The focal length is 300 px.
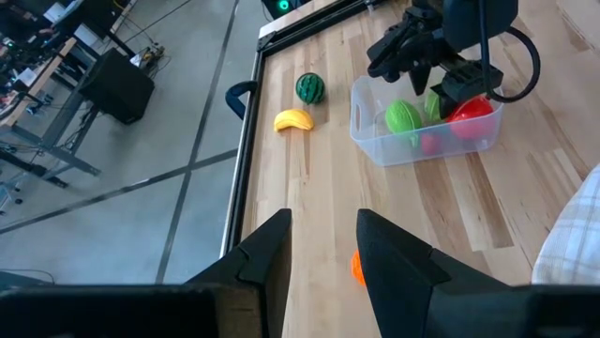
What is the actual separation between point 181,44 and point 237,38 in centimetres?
112.6

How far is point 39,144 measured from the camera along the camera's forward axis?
104.58 inches

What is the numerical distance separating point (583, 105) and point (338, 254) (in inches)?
14.88

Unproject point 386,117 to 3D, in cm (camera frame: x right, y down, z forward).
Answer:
(13.7, -8.6, 49.0)

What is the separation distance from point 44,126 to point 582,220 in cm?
392.2

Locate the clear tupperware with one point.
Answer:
(370, 122)

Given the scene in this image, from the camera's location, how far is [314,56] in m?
0.75

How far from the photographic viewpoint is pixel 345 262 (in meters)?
0.44

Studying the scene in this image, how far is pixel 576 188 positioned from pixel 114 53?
12.243 feet

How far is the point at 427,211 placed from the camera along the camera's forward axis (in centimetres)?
41.9

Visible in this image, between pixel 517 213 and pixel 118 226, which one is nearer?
pixel 517 213

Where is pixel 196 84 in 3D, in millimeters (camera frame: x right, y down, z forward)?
(-1060, -874, 3034)

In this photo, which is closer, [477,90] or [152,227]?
[477,90]

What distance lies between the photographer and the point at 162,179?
2.42m

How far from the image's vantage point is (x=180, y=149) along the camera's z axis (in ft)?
8.27

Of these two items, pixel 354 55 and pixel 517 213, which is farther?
pixel 354 55

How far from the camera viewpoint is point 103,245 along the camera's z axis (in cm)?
234.2

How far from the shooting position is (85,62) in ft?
10.39
